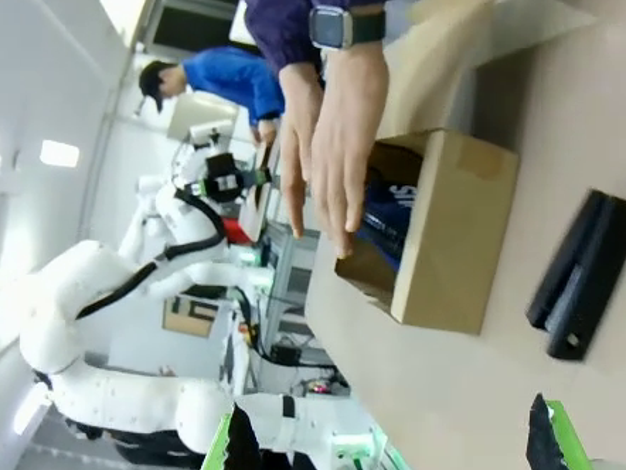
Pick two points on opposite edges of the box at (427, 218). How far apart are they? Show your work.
Physical size ≈ 17.8 cm
Opposite edges: (402, 321), (450, 131)
Apparent size = √((450 - 402)² + (321 - 131)²) = 196 px
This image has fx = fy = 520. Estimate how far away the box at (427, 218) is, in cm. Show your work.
Depth = focal length × physical size / apparent size = 520 × 17.8 / 196 = 47.2 cm
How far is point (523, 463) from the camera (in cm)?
39.4
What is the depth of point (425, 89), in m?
0.524
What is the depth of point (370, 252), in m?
0.693
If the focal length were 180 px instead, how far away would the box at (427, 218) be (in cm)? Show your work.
Depth = focal length × physical size / apparent size = 180 × 17.8 / 196 = 16.3 cm
